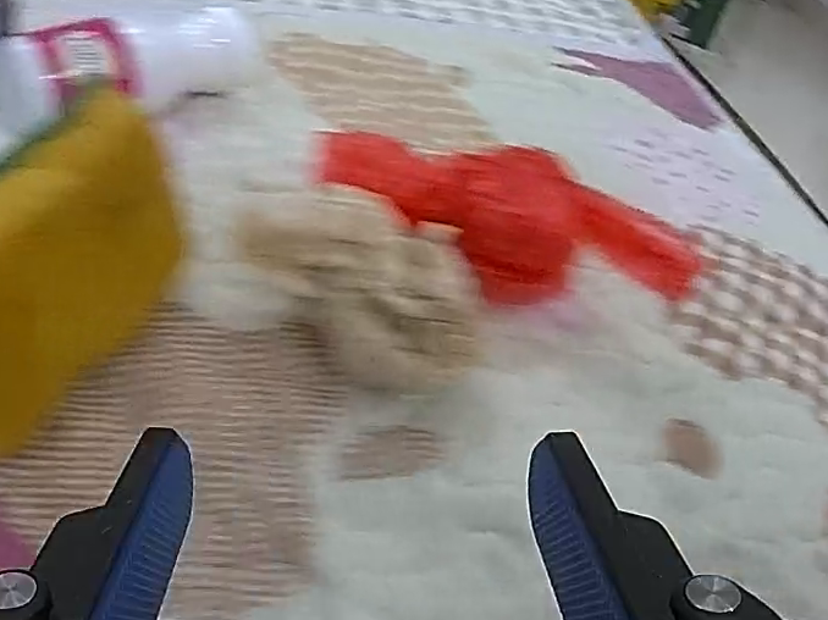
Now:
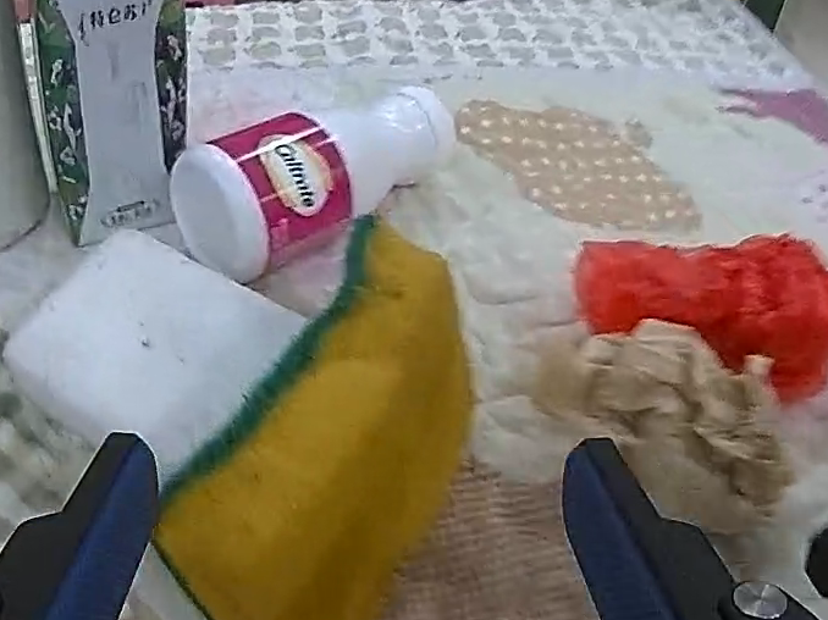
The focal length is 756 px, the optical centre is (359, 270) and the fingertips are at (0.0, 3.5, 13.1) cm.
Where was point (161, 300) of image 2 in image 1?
out of view
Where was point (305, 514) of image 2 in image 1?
out of view
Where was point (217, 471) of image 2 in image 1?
out of view
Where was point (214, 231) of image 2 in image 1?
[11, 104]
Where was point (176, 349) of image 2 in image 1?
out of view
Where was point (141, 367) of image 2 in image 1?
out of view
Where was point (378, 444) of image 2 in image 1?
[50, 237]
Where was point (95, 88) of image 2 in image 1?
out of view
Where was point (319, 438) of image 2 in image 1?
out of view
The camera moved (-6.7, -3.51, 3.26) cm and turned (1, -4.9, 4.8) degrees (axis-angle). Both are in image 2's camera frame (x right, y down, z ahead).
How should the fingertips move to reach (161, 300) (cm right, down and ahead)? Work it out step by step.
In image 1: out of view, so can't triangulate
Depth: about 20.1 cm
Right of the camera = (x - centre x) * depth / focal length = (161 - 359) * 20.1 / 756 = -5.3 cm
Down from the camera = (y - centre y) * depth / focal length = (300 - 270) * 20.1 / 756 = 0.8 cm
Offset = (right, down, depth) - fingertips = (-5.3, 0.8, 20.1) - (0.0, 3.5, 13.1) = (-5.3, -2.7, 7.0) cm
If I closed now, would that point be between the fingertips? no
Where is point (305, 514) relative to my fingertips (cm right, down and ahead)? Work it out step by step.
In image 1: out of view, so can't triangulate
Depth: about 13.4 cm
Right of the camera: about -1.0 cm
Down from the camera: about 4.5 cm
Offset = (right, down, depth) - fingertips = (-1.0, 4.5, 13.4) - (0.0, 3.5, 13.1) = (-1.0, 1.0, 0.3) cm
If I closed now, would that point be between the fingertips? maybe
